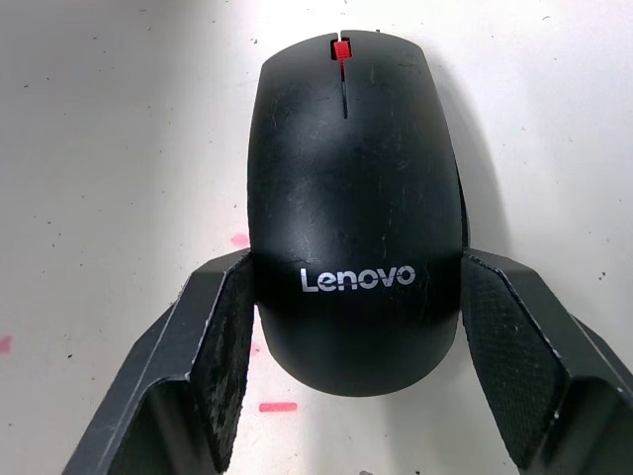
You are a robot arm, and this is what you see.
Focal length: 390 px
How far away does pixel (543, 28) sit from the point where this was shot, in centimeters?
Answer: ~14.3cm
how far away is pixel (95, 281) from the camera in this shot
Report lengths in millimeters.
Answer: ~127mm
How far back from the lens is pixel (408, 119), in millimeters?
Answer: ~103mm
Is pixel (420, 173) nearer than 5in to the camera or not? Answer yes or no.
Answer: Yes
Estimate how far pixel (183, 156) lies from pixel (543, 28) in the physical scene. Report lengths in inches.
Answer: ~5.6in
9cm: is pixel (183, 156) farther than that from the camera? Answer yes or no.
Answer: Yes
